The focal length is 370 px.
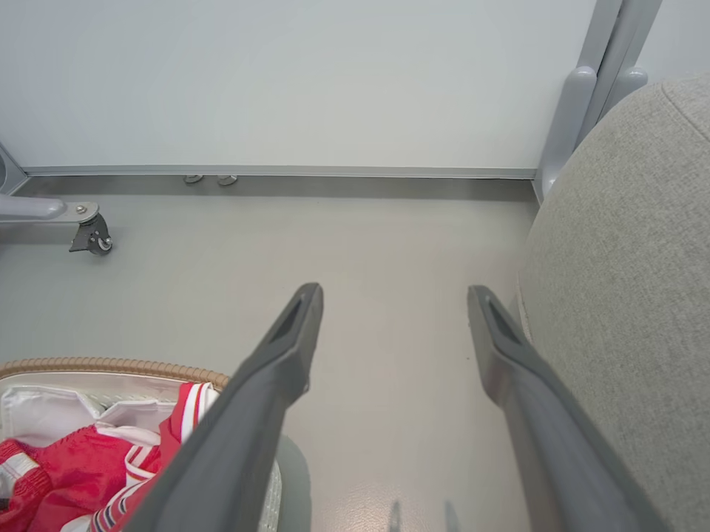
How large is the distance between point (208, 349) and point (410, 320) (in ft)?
0.893

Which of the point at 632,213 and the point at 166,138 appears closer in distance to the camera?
the point at 632,213

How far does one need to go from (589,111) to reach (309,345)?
1.870 ft

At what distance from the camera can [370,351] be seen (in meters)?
0.467

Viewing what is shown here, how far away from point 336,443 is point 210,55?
1.719ft

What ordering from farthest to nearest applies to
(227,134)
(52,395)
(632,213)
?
(227,134) > (52,395) > (632,213)

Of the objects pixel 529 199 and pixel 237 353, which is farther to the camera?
pixel 529 199

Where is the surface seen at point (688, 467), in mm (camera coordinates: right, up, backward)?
(140, -85, -138)

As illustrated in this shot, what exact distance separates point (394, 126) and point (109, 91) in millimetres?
433

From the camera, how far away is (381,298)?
519 mm

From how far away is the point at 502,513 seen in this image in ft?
1.116

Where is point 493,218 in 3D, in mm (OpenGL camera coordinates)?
(237, 81, -603)

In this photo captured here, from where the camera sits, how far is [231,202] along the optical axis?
695 millimetres

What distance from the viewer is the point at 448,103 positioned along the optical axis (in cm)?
50.8

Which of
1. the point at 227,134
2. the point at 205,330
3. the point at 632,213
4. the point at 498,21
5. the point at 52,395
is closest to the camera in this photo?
the point at 632,213

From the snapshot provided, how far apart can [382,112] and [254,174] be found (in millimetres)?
252

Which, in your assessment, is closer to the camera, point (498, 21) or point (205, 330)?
point (498, 21)

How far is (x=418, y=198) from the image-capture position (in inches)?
25.77

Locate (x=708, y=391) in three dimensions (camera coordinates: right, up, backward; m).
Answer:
(0.147, -0.053, -0.136)

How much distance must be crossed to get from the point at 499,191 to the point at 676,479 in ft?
1.856

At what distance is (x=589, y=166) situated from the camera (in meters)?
0.253

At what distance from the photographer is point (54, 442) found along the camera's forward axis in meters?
0.327

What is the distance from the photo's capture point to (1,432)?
0.336 m
